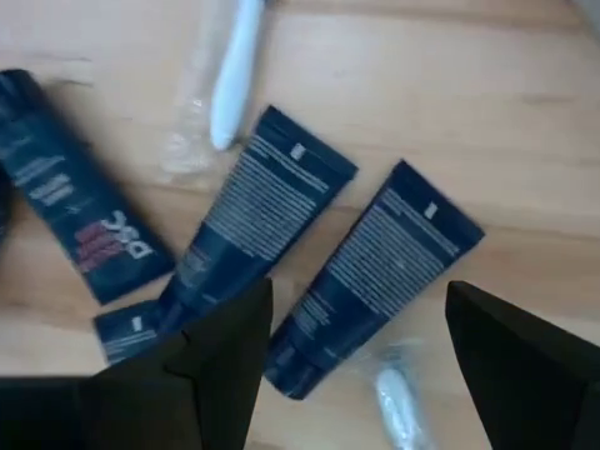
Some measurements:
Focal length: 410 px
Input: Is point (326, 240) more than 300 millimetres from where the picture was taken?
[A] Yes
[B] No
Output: B
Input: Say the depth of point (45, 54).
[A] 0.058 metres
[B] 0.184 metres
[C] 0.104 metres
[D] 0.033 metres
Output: B
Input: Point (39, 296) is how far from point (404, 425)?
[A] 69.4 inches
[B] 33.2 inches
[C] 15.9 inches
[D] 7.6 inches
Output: D
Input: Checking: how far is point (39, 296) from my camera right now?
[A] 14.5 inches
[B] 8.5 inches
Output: B
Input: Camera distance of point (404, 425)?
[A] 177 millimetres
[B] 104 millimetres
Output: A
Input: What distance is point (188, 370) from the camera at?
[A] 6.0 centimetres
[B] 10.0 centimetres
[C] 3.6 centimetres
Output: A
